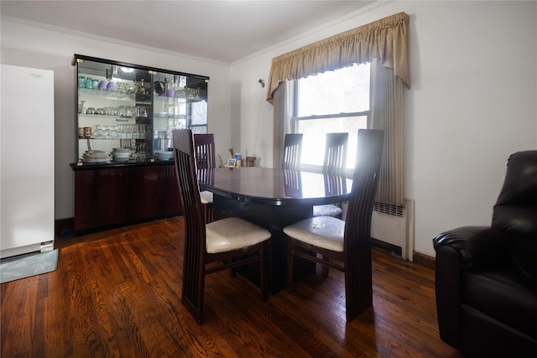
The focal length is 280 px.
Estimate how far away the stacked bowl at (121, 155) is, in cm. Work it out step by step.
Edges: (111, 153), (131, 153)
Physical size ≈ 26.2 cm
Size in the image = 131 − 111 = 20 px
Depth = focal length × physical size / size in the image = 280 × 26.2 / 20 = 366.8 cm
